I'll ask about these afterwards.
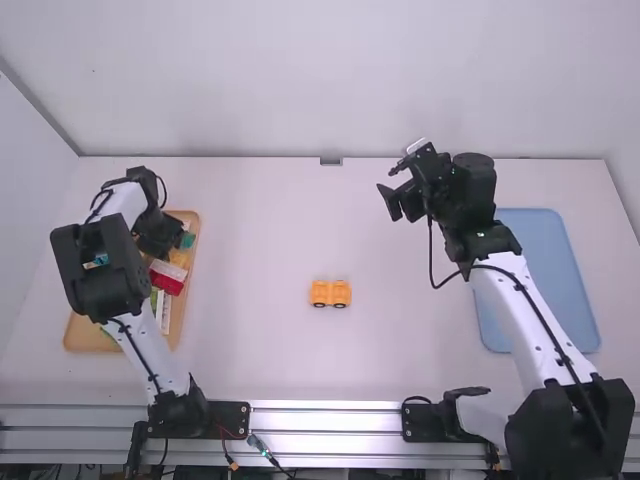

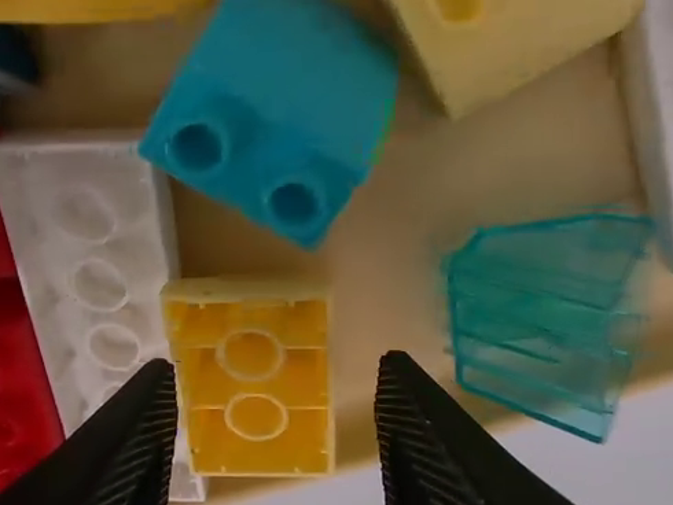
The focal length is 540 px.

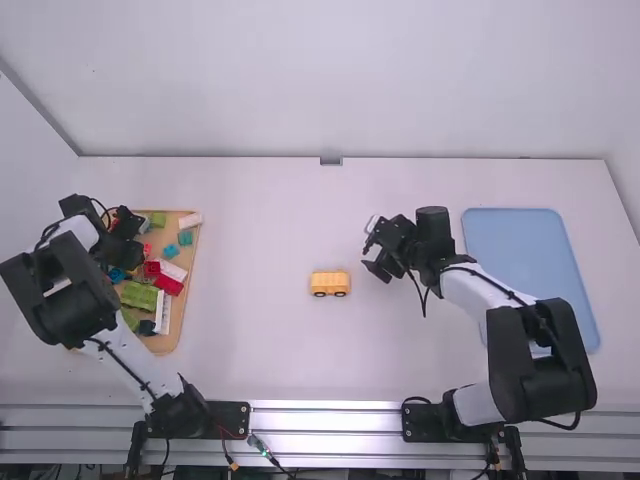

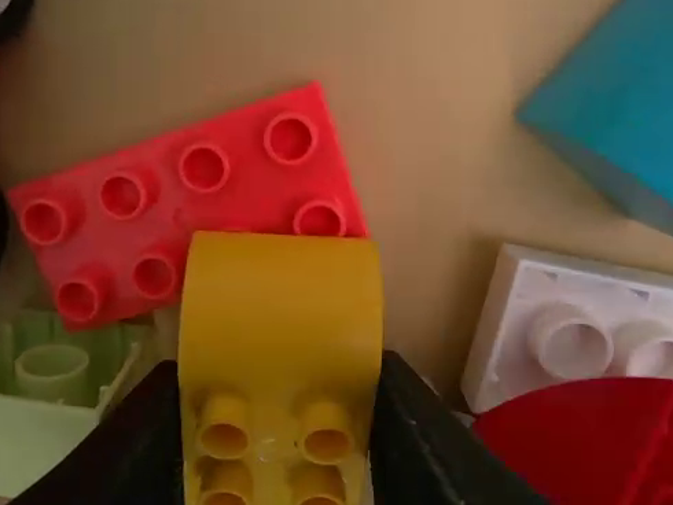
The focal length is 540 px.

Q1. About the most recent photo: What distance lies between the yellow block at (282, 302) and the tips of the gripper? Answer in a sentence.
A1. It measures 0.020 m.

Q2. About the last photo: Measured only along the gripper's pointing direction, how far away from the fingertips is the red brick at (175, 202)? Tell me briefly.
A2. Approx. 0.018 m.

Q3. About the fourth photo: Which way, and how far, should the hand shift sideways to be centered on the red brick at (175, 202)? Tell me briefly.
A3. Estimate: 0.019 m to the left.

